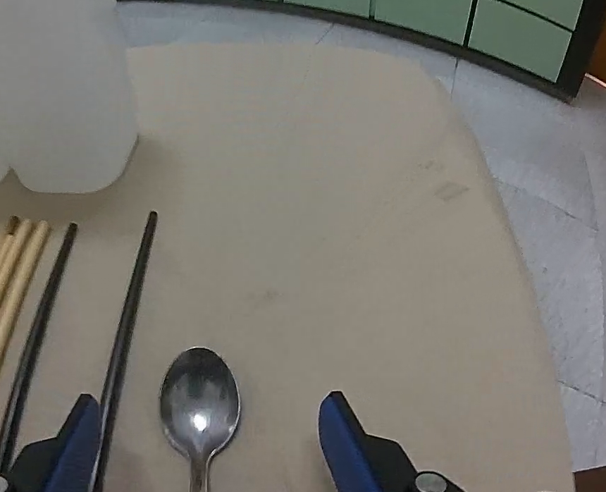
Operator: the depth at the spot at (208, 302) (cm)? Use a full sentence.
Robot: The camera sees the spot at (208, 302) at a depth of 17.0 centimeters.
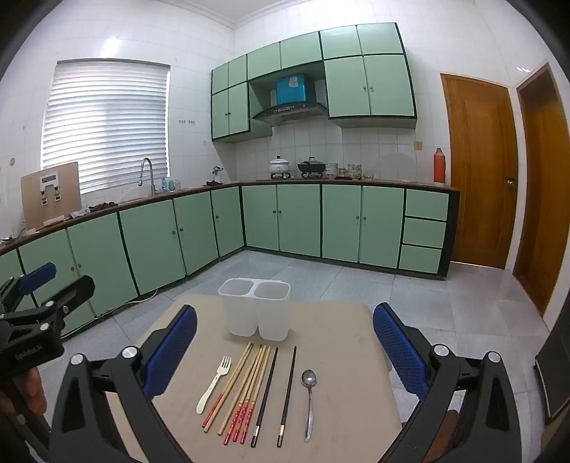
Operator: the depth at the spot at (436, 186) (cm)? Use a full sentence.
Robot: The camera sees the spot at (436, 186) at a depth of 138.5 centimeters.
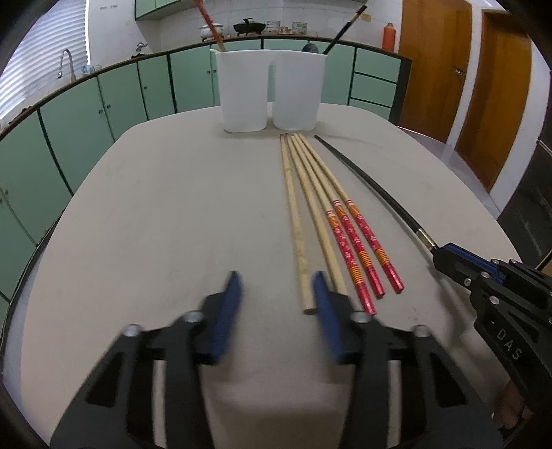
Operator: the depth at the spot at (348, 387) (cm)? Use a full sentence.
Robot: The camera sees the spot at (348, 387) at a depth of 8.3 centimeters.
